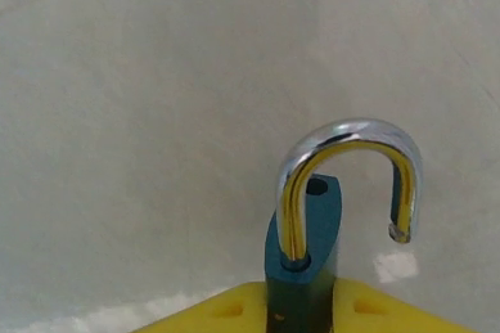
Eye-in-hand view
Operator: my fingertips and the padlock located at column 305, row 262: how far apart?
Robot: 0.018 meters
